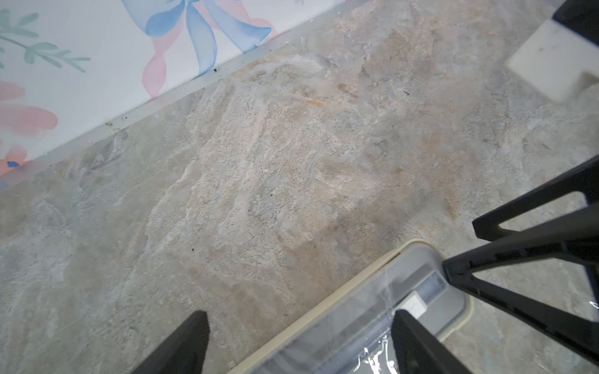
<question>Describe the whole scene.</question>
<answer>A mottled grey and brown surface fills most of the view, with a white sheet or panel printed with pastel ribbons and leaves at the upper left. A rounded, shiny container with a pale rim lies at the bottom, partly out of frame. Dark gripper parts reach in from the right, and blurry dark shapes show along the bottom edge.</answer>
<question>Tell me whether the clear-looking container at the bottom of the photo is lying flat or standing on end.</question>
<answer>It appears to be lying flat on the mottled surface.</answer>
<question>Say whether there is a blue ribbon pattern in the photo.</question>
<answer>Yes, a blue ribbon pattern is printed on the white area near the top left.</answer>
<question>the depth at the point at (48, 279)?</question>
<answer>approx. 20.1 cm</answer>
